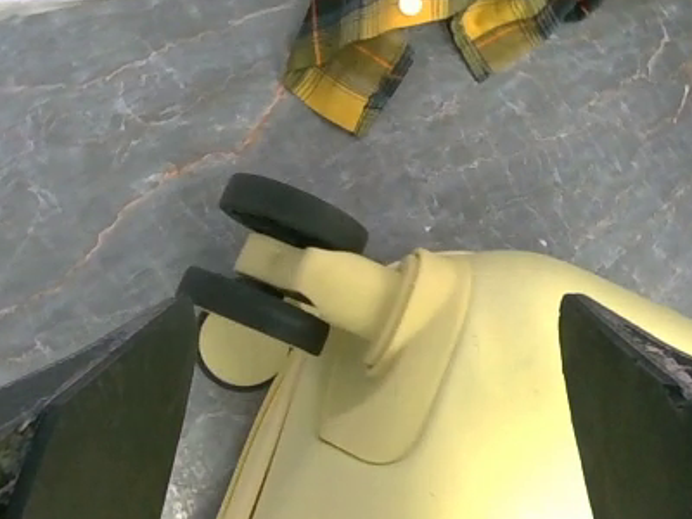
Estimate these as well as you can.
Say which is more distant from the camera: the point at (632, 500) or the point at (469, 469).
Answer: The point at (469, 469)
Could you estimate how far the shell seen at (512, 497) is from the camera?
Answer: Around 7.2 inches
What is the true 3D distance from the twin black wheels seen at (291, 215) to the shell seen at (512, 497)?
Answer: Around 4.3 inches
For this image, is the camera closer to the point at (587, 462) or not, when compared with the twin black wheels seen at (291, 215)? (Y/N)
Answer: Y
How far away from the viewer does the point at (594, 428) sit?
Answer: Around 4.7 inches
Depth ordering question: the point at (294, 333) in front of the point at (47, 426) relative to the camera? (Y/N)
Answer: N
